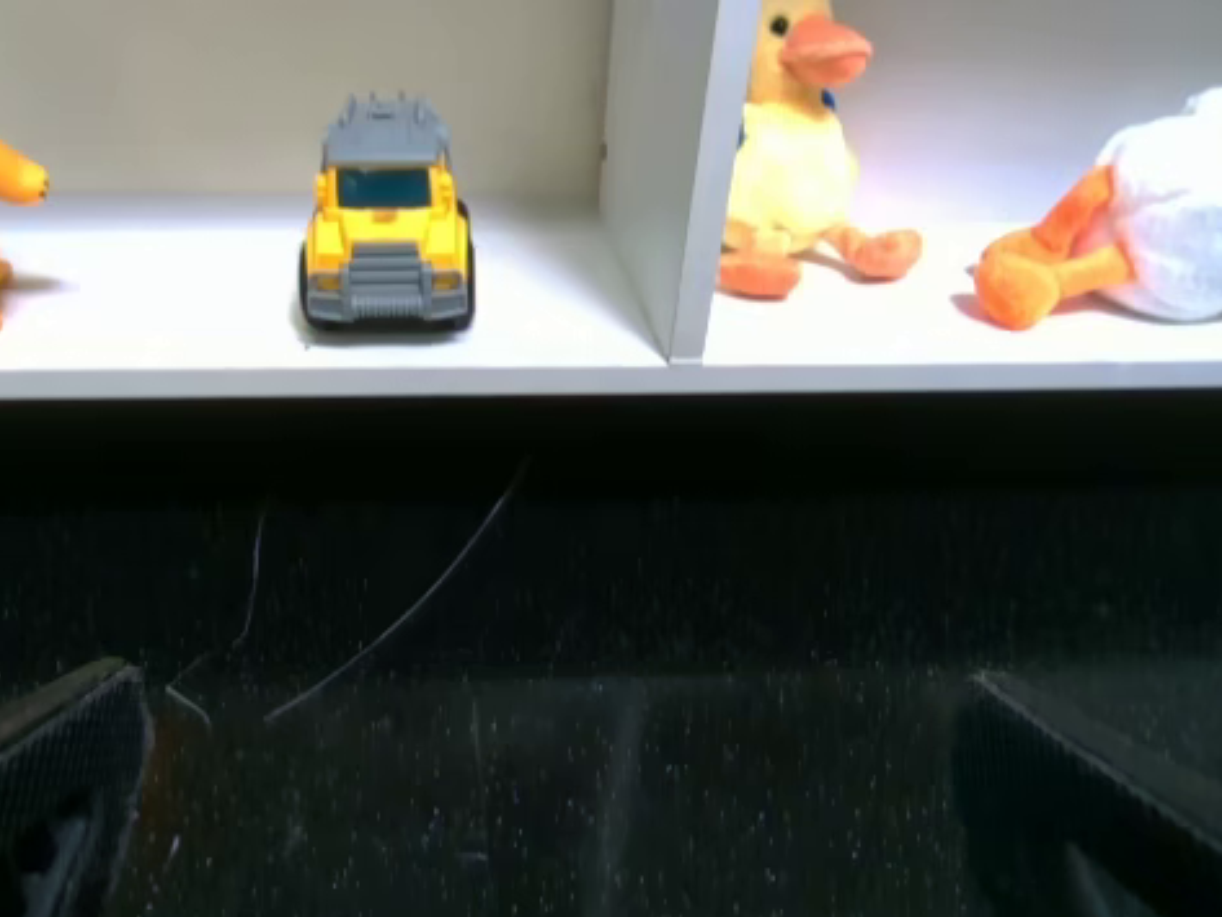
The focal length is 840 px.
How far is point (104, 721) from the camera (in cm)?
9.3
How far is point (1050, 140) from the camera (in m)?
0.40
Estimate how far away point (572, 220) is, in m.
0.41
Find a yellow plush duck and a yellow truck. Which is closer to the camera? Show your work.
Yellow plush duck: pixel (799, 156), depth ~ 33.6 cm
Yellow truck: pixel (388, 218), depth ~ 28.0 cm
Depths: 28.0 < 33.6
Answer: yellow truck
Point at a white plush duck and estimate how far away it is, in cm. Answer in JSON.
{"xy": [1200, 218], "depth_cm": 29.8}
